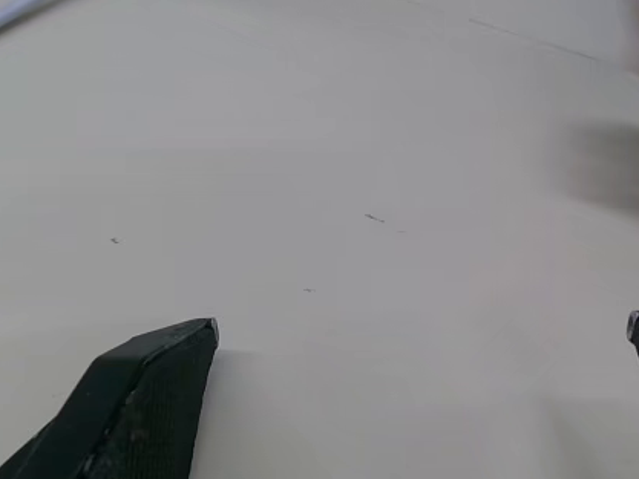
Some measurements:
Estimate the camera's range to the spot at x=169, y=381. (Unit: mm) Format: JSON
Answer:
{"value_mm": 81}
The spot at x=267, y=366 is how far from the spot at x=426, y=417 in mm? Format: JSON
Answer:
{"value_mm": 32}
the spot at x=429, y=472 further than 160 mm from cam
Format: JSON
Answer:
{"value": false}
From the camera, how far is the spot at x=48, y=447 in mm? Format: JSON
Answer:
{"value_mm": 63}
